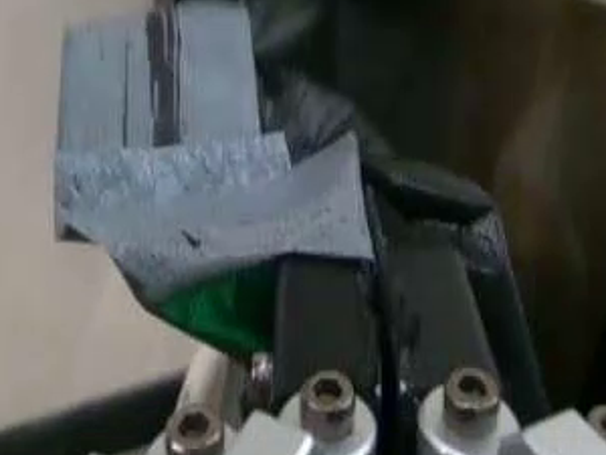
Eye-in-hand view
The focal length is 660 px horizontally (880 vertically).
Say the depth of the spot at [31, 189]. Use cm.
46.5 centimeters

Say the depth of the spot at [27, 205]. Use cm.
46.7 centimeters

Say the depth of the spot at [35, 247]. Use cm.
48.1 centimeters

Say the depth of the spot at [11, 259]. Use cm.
47.7 centimeters

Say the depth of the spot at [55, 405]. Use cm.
53.4 centimeters

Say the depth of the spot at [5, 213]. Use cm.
46.4 centimeters

